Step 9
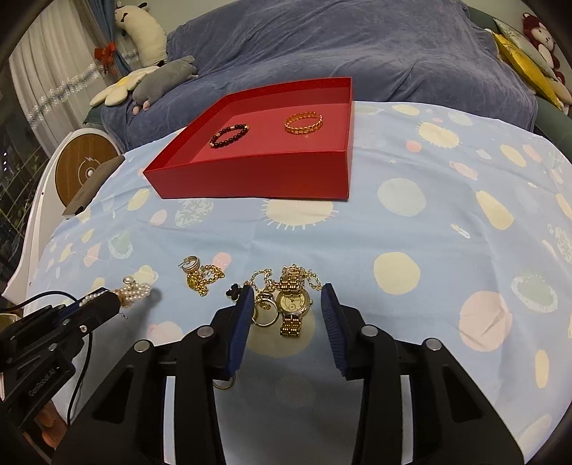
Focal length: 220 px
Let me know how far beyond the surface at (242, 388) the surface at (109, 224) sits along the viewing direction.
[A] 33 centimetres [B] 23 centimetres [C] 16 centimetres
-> [C] 16 centimetres
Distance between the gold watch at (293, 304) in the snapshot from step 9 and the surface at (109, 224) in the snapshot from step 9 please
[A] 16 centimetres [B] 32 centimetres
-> [B] 32 centimetres
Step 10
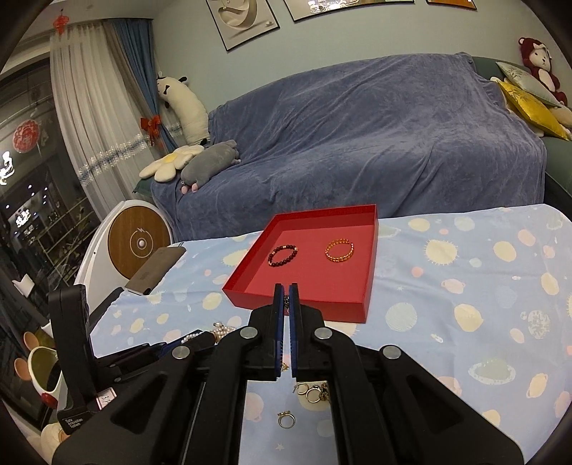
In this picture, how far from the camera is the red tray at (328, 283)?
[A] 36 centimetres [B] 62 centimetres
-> [A] 36 centimetres
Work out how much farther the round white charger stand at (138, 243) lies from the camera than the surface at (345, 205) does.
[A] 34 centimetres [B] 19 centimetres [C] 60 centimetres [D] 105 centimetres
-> [B] 19 centimetres
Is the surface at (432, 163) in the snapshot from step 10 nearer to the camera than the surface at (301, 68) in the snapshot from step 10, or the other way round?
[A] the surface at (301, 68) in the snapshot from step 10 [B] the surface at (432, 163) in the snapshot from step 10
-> [B] the surface at (432, 163) in the snapshot from step 10
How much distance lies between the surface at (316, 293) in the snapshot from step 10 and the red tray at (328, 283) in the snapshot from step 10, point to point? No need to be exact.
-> 3 centimetres.
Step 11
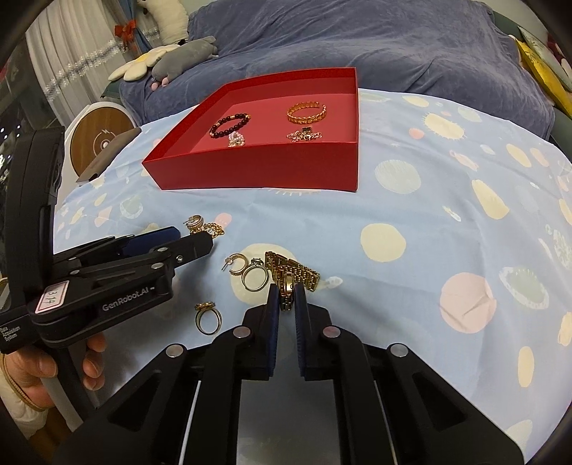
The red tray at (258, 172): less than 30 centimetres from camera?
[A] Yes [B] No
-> [A] Yes
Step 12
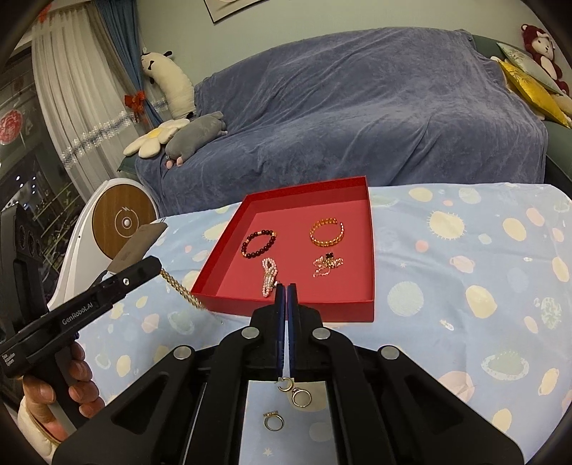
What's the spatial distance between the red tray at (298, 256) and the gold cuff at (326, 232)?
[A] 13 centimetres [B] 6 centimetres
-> [B] 6 centimetres
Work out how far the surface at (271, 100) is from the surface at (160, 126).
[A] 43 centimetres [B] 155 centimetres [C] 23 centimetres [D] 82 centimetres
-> [D] 82 centimetres
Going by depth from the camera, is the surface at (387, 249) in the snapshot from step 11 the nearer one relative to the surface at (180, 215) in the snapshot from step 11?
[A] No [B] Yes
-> [B] Yes
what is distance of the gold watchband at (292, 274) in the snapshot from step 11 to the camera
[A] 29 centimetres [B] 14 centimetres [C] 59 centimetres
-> [B] 14 centimetres
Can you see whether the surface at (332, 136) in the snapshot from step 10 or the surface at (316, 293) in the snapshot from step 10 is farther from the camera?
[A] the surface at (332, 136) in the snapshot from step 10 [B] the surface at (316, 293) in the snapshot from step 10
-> [A] the surface at (332, 136) in the snapshot from step 10
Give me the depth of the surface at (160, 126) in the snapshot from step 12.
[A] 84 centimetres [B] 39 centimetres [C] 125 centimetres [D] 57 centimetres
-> [C] 125 centimetres
